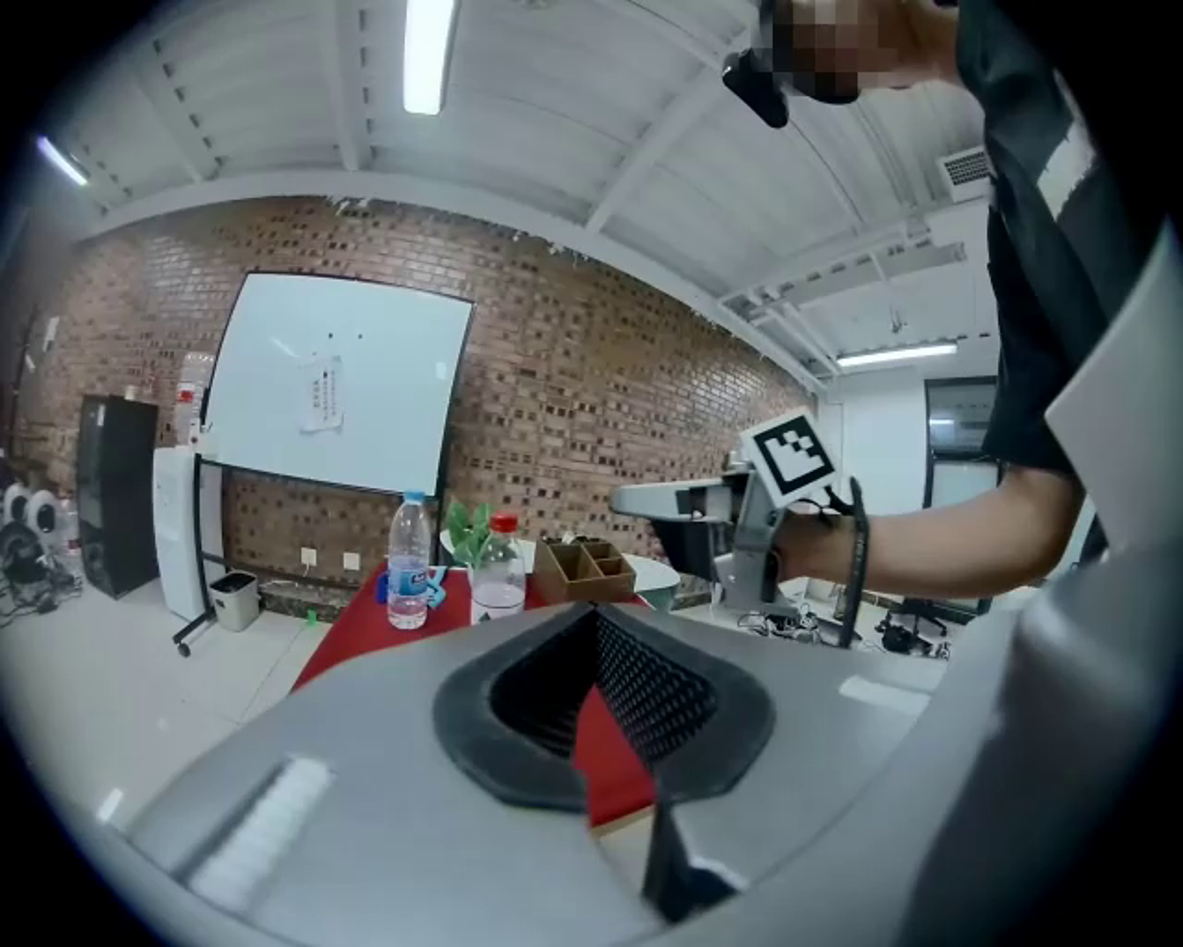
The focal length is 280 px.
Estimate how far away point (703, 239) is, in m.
1.731
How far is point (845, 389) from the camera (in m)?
2.827
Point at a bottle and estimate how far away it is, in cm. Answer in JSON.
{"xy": [500, 574], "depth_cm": 30.3}
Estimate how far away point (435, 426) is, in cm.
109.2
